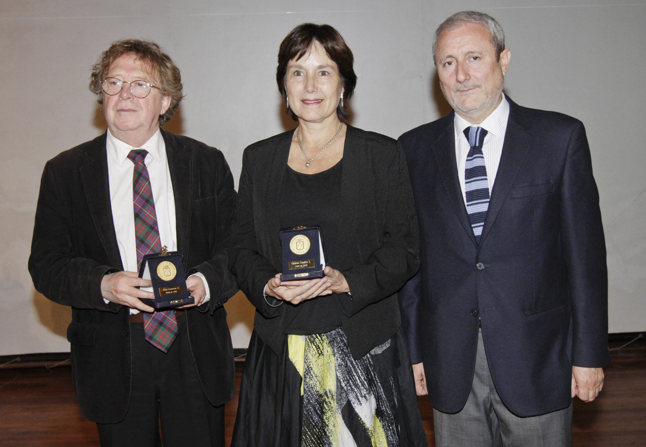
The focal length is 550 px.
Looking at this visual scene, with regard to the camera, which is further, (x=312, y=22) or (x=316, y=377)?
(x=312, y=22)

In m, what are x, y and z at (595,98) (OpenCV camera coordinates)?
(2.35, -1.08, 4.71)

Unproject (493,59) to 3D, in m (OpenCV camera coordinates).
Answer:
(0.62, -0.60, 1.99)

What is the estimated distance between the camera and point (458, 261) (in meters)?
1.94

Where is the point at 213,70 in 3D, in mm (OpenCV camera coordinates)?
(-936, -1302, 4656)

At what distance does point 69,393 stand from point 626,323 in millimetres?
4761

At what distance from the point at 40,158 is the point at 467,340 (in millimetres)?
4173

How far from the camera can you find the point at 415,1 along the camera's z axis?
461cm

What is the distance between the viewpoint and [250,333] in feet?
16.3

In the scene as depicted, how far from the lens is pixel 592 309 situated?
6.18ft

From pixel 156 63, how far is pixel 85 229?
0.69 m

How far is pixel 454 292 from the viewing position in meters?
1.96

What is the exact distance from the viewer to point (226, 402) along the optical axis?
81.9 inches

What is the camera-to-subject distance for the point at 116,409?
194 centimetres

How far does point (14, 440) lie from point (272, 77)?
3.27 meters

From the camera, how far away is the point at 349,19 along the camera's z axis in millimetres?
4621

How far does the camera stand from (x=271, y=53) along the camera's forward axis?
465 cm

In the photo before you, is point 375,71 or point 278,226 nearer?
point 278,226

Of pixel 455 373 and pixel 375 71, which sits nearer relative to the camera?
pixel 455 373

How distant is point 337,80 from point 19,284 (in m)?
4.03

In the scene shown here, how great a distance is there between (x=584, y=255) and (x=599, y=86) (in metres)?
3.44
